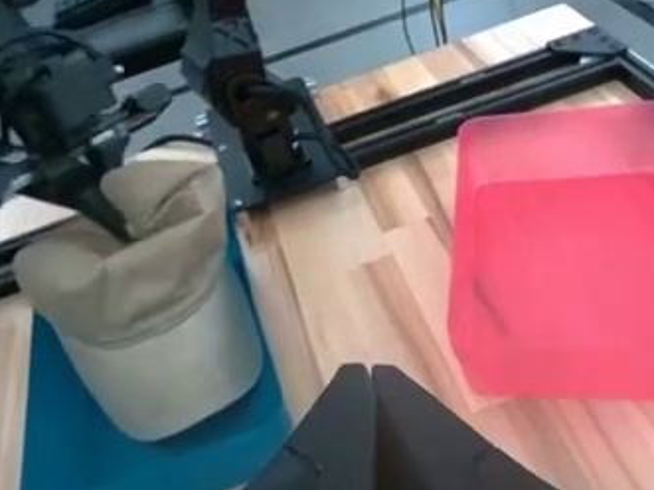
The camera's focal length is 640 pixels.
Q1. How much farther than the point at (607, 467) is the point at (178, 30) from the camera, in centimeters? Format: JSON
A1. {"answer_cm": 50.5}

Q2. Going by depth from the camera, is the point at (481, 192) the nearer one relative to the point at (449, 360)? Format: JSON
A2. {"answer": false}

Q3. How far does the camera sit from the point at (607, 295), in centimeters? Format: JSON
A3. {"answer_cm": 49.6}

